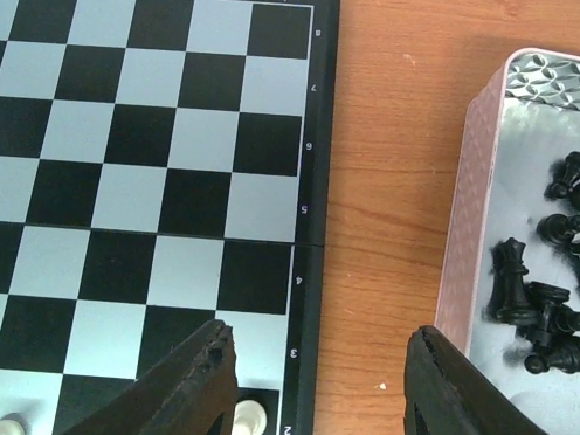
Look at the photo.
Tell me the sideways offset of the board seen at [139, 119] relative to the end effector.
1) right by 94 mm
2) left by 94 mm
=> 2)
Sideways and up-down adjustment to point the claw at the white pawn seen at [251, 420]?
1) left by 30 mm / down by 101 mm
2) right by 30 mm / up by 101 mm
3) right by 30 mm / down by 101 mm
4) left by 30 mm / up by 101 mm
=> 1)
Along the tool's pointing axis, how far past the tip is the board?
1) 147 mm
2) 47 mm
3) 83 mm
4) 27 mm
=> 1)
How much further along its pointing direction must the tool tip go to reach the level of the white pawn seen at [251, 420]?
1) 117 mm
2) 175 mm
3) 53 mm
4) 79 mm
=> 3)
